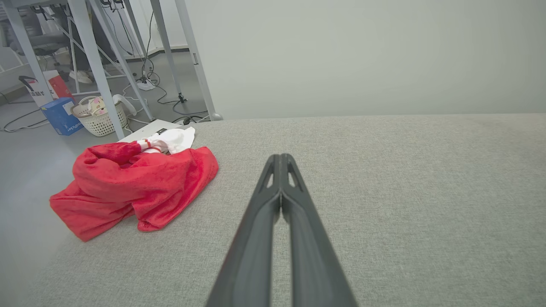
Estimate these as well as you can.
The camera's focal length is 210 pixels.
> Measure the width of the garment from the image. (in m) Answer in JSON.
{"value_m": 0.121}
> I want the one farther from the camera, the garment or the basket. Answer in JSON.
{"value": "basket"}
